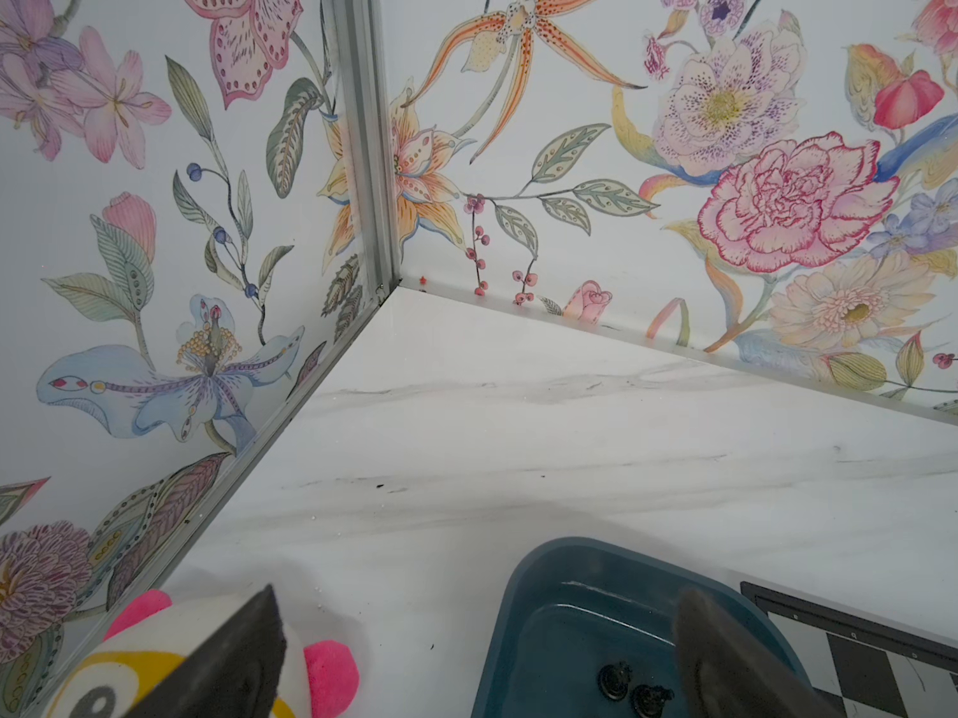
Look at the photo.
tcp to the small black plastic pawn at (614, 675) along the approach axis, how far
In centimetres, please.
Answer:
9.2 centimetres
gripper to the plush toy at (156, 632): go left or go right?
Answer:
left
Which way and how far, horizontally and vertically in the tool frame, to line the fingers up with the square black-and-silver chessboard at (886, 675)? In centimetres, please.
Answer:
right: 25.7 centimetres and down: 19.1 centimetres
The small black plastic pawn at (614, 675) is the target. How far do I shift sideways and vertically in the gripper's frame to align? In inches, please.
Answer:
right: 3.3 inches and down: 7.1 inches
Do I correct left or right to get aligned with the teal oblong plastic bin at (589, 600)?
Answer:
right
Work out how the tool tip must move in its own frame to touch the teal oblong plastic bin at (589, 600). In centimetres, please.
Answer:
right: 7.8 centimetres, down: 17.5 centimetres and forward: 13.5 centimetres
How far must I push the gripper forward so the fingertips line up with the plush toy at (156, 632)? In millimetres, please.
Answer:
77 millimetres
